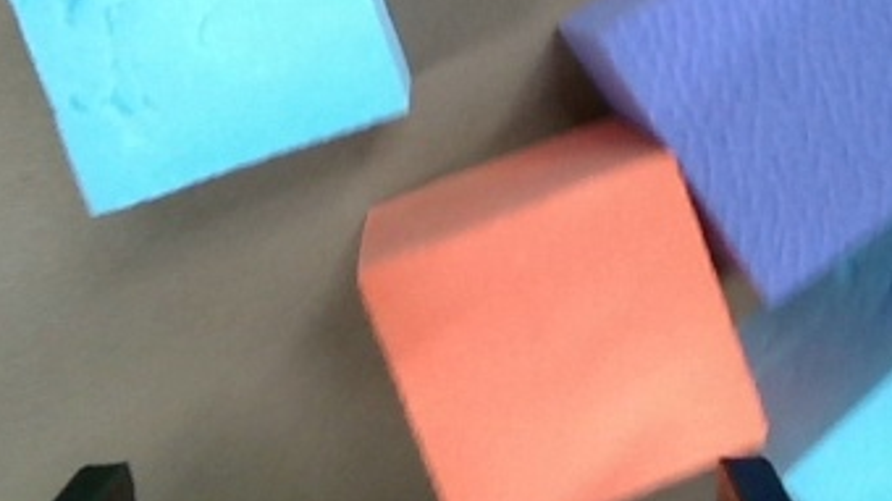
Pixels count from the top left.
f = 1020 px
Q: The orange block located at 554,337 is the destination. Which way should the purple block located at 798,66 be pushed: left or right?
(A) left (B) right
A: A
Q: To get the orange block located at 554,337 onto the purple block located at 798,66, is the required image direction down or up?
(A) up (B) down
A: A
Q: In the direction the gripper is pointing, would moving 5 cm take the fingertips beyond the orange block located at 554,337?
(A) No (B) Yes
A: B
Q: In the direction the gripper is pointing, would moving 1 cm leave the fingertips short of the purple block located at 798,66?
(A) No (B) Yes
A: B
